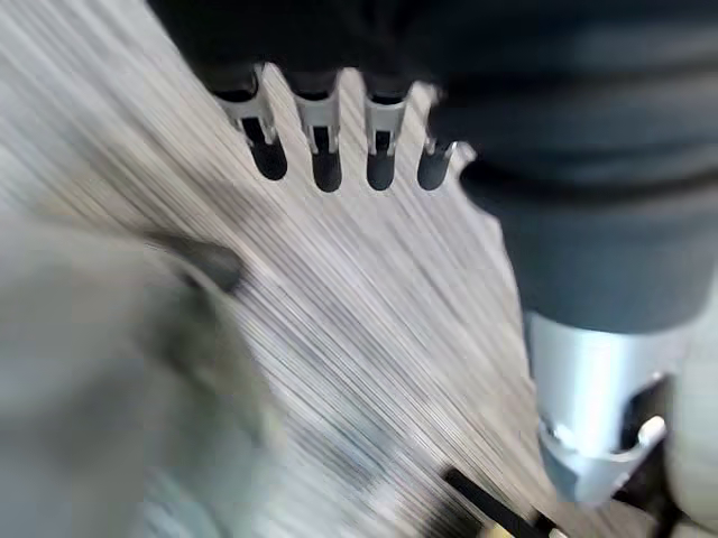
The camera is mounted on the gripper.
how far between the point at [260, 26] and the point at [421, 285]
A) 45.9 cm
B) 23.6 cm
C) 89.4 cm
A)
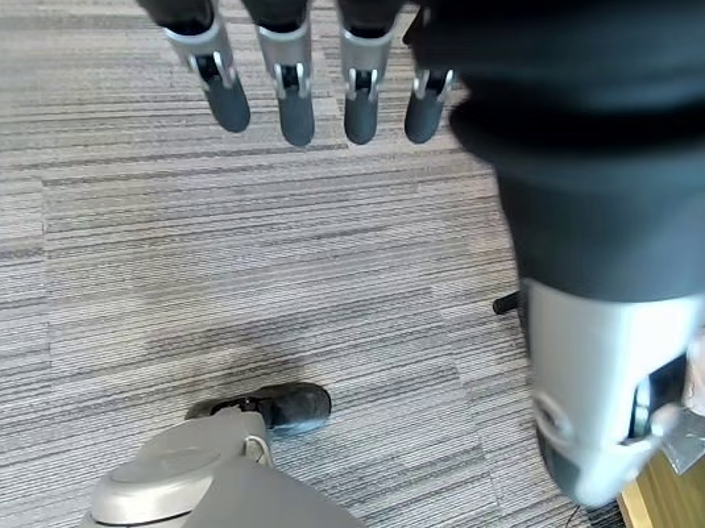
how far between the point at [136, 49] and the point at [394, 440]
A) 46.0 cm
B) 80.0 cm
B)
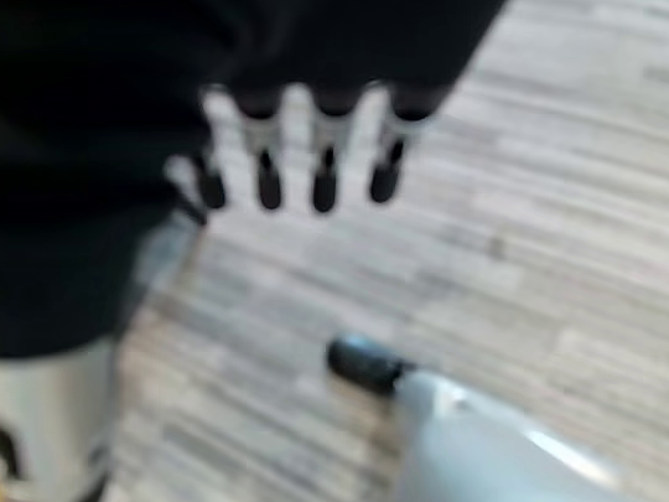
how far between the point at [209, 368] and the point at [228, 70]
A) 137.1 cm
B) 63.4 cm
B)
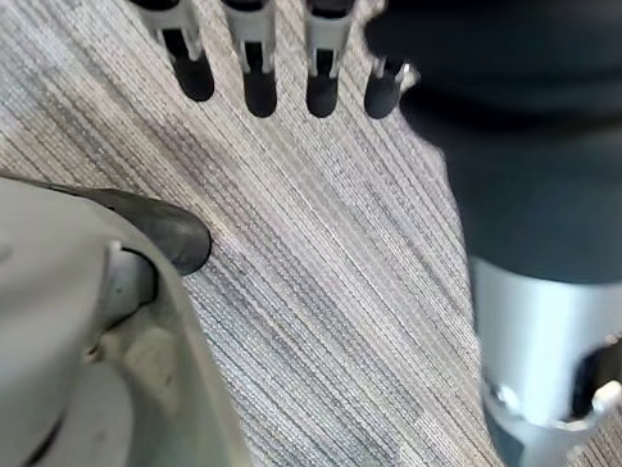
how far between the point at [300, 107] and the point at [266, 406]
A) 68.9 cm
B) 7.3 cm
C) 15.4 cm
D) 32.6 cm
D)
